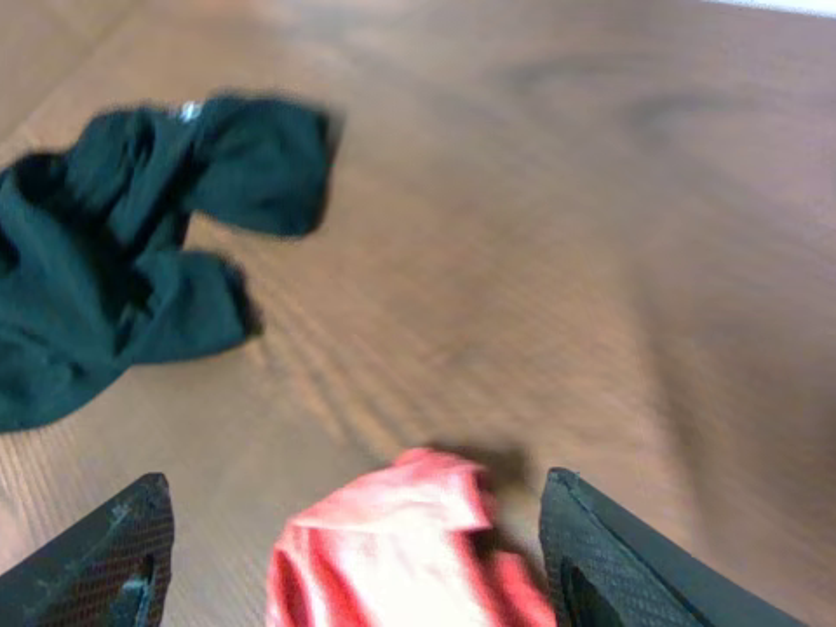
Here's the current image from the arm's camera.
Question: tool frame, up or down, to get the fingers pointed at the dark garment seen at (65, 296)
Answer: Down.

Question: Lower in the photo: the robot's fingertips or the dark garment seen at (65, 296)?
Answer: The robot's fingertips.

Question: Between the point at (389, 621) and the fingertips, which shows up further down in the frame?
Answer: The point at (389, 621).

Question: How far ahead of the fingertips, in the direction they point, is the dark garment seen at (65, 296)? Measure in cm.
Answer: 29 centimetres.

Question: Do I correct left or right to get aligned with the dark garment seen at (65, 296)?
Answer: Left.

